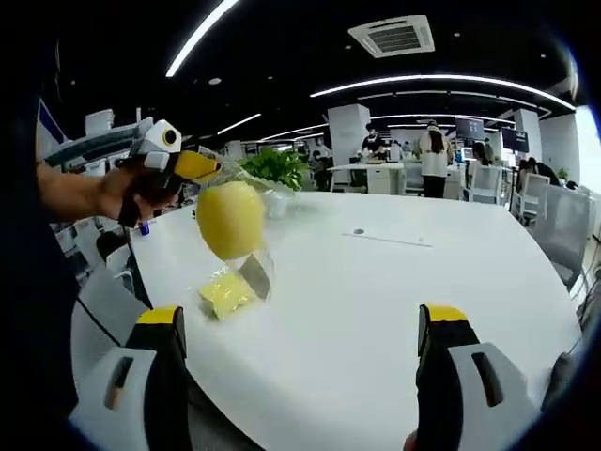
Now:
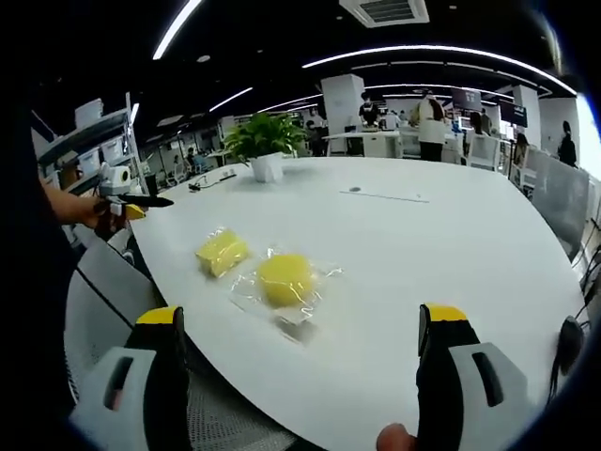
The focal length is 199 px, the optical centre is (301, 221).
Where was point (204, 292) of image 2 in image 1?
[206, 331]
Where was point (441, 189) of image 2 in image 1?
[444, 230]
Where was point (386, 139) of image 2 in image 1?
[390, 171]
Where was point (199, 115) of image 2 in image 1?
[207, 137]
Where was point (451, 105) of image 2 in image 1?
[454, 134]
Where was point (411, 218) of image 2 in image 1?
[413, 264]
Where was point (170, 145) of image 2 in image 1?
hidden
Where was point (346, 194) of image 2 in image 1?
[349, 236]
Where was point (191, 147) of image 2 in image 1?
hidden
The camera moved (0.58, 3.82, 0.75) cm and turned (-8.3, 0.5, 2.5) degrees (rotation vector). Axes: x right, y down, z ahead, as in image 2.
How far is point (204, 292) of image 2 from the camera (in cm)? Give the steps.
Same point in image 1: (206, 331)
Lens distortion: too large to triangulate
Estimated depth ≈ 30.5 cm
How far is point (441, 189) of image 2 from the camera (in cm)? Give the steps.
Same point in image 1: (444, 230)
Lens distortion: too large to triangulate
Estimated depth ≈ 52.9 cm
